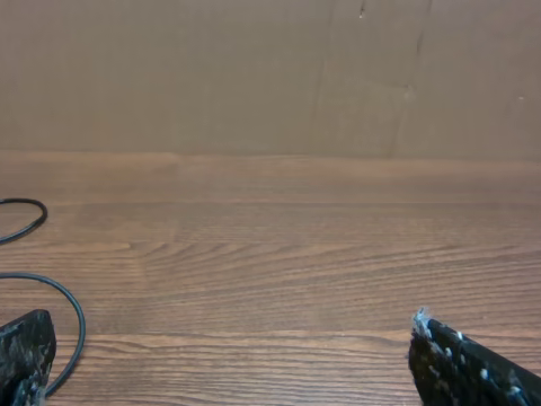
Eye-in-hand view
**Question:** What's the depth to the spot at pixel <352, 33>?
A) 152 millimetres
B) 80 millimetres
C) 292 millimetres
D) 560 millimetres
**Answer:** D)

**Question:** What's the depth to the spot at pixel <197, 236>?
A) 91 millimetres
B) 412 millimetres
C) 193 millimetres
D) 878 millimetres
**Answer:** B)

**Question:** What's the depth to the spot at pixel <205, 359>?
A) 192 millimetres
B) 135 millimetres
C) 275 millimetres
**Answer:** C)

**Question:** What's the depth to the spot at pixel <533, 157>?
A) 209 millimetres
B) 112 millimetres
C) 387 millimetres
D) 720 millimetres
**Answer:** D)

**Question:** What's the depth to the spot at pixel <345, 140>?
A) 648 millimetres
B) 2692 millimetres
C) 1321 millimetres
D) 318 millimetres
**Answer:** A)

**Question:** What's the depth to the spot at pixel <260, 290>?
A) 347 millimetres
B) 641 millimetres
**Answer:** A)

